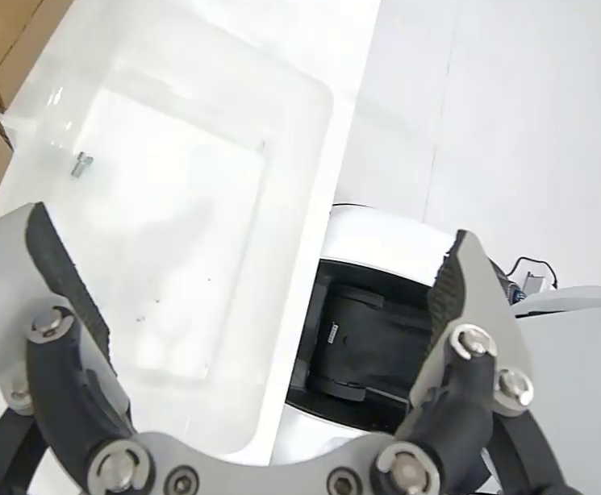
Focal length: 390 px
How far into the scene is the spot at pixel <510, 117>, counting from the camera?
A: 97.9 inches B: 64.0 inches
B
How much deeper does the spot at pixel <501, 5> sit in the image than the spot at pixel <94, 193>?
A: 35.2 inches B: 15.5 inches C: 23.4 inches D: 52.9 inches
D
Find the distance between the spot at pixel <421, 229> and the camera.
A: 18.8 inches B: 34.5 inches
B
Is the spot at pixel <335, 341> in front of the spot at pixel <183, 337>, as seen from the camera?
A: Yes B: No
B
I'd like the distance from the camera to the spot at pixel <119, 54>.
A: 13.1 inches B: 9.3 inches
A
